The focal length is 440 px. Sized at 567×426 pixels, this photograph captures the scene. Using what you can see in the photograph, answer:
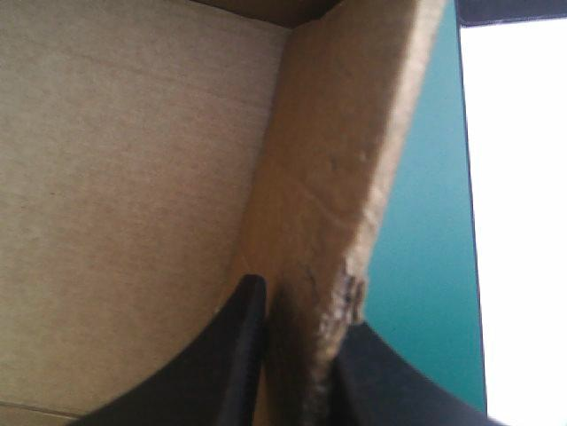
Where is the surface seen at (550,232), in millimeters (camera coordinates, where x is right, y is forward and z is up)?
(161, 265, -24)

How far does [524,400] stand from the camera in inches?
10.92

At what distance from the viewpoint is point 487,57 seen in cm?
24.3

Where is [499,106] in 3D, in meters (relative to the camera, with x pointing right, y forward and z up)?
(0.122, 0.248, 0.048)

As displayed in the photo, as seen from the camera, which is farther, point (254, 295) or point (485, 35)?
point (485, 35)

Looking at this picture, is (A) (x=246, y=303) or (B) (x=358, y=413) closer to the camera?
(B) (x=358, y=413)

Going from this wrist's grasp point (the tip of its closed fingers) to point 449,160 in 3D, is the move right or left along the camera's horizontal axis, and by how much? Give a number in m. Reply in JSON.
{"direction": "right", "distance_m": 0.089}

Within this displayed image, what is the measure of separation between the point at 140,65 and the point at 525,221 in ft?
0.747

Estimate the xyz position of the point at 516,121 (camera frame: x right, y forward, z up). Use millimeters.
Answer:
(133, 251, 40)

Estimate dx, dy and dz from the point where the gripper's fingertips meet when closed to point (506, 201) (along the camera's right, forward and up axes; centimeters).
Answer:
(12.9, 13.4, 2.7)

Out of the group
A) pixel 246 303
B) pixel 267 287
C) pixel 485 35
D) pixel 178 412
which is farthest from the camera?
pixel 485 35

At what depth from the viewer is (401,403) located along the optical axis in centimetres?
6.5

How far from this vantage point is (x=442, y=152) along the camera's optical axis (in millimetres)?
237

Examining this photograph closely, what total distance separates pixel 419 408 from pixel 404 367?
0.013 m

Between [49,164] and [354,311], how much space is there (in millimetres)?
145

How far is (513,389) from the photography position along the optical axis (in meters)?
0.274

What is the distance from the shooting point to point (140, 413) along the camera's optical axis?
0.060m

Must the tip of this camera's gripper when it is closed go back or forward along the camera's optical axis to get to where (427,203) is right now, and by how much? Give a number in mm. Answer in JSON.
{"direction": "forward", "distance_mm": 116}

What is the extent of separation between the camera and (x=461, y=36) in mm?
237

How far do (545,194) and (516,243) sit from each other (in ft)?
0.109

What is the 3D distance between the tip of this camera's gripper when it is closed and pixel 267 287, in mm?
9

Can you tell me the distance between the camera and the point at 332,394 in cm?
8.1

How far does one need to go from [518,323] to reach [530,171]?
0.092m

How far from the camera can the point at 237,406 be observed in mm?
68

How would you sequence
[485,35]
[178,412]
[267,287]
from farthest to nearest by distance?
[485,35] → [267,287] → [178,412]

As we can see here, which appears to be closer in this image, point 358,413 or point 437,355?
point 358,413

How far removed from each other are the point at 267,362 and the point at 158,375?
4.6 cm
